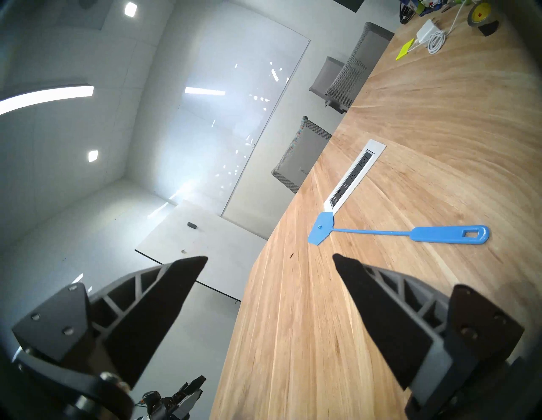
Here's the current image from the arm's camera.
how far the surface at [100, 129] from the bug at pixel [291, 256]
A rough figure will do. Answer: It's about 291 cm.
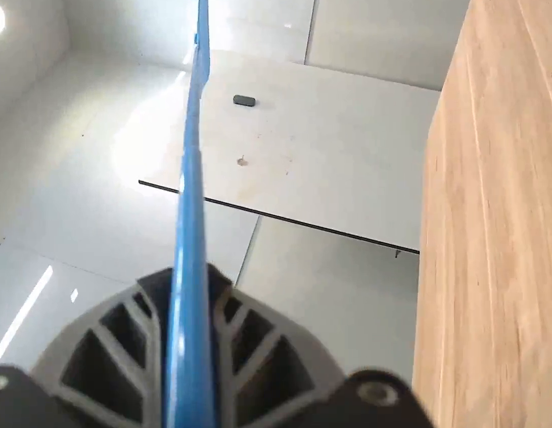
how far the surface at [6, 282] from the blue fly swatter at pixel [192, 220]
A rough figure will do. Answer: It's about 243 cm.
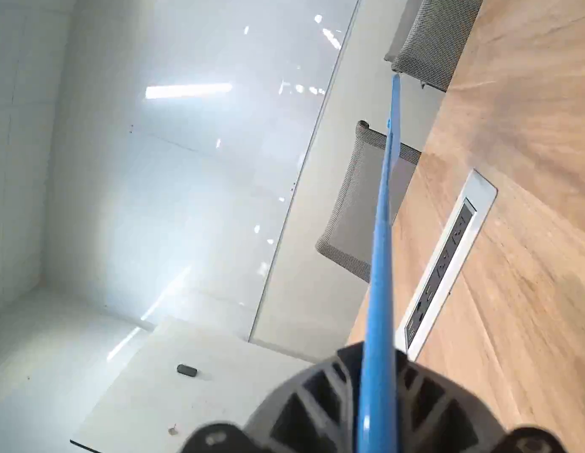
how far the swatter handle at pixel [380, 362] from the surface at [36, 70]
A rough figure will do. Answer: It's about 325 cm.
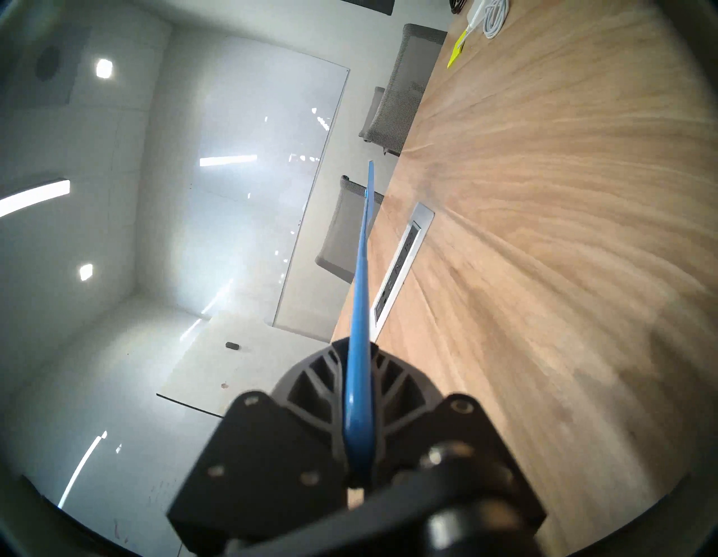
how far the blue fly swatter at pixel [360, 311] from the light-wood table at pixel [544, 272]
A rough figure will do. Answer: It's about 11 cm.
